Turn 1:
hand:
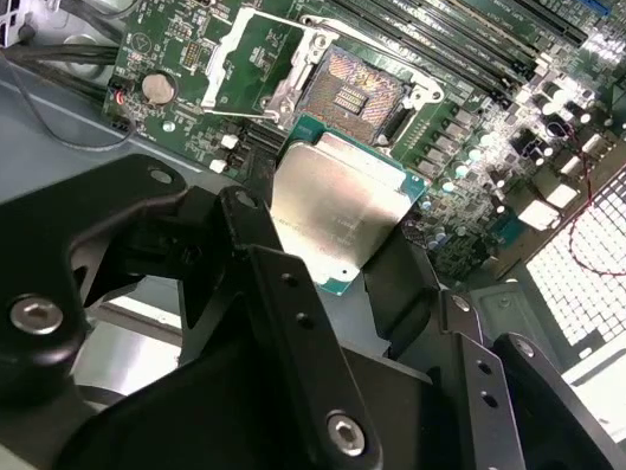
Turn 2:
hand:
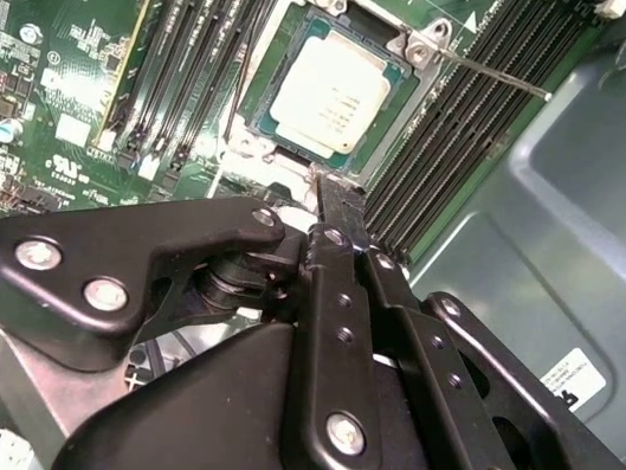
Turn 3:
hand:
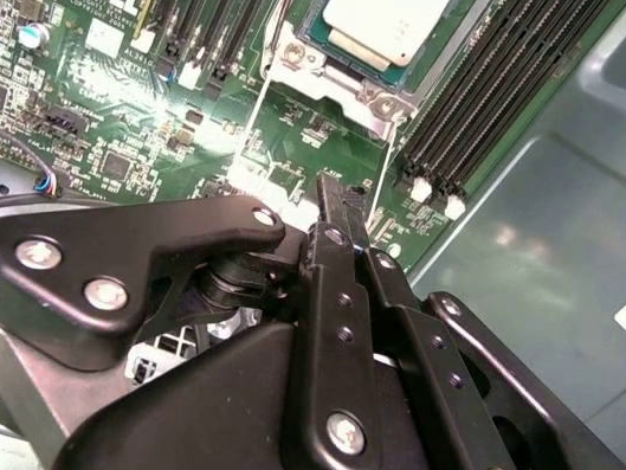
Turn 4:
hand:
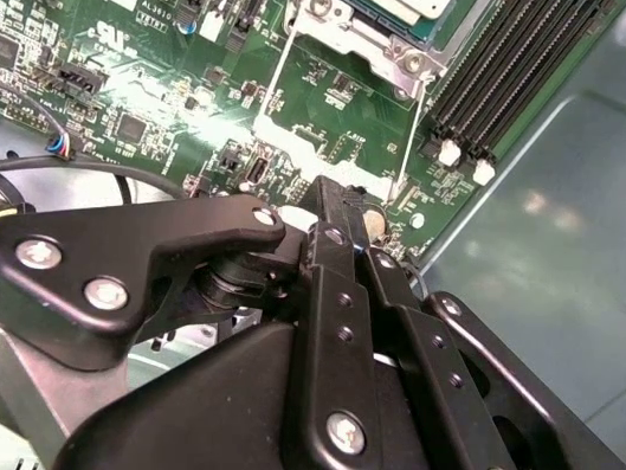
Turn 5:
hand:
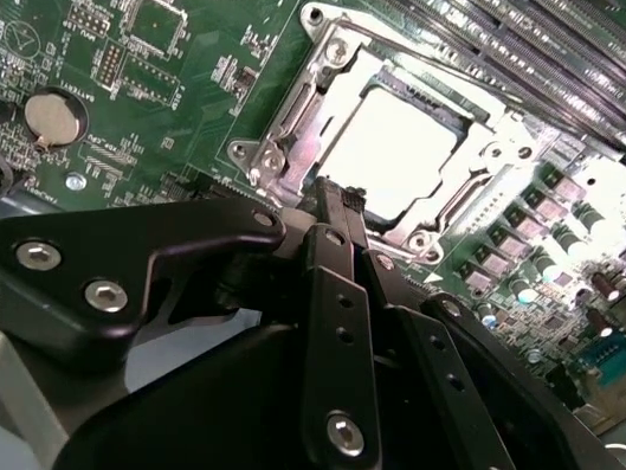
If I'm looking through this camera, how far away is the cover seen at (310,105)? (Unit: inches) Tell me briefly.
Roughly 6.5 inches.
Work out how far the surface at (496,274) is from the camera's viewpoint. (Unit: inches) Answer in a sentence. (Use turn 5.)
The surface at (496,274) sits about 8.0 inches away.
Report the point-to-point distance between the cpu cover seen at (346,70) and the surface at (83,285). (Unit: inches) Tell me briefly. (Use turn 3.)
Somewhere around 6.3 inches.
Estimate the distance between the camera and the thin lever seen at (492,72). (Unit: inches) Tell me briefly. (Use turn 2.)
Depth: 6.4 inches.
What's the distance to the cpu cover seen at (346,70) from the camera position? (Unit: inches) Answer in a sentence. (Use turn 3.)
I'd estimate 7.9 inches.
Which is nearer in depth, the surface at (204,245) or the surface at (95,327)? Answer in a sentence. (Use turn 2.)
Pretty sure it's the surface at (95,327).
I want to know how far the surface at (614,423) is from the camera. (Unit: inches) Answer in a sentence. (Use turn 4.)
I'd say 5.5 inches.
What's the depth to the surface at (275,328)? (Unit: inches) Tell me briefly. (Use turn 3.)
3.4 inches from the camera.
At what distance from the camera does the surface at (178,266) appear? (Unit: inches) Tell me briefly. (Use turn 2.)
3.6 inches from the camera.
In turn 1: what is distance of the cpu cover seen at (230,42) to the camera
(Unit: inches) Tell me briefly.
9.3 inches or so.
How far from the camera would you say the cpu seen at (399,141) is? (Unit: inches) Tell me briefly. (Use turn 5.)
Looks like 6.7 inches.
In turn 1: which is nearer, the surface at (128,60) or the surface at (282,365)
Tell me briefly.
The surface at (282,365).
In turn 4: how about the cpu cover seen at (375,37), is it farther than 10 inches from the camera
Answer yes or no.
No
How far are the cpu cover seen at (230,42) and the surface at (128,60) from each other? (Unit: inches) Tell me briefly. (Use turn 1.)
Somewhere around 3.6 inches.
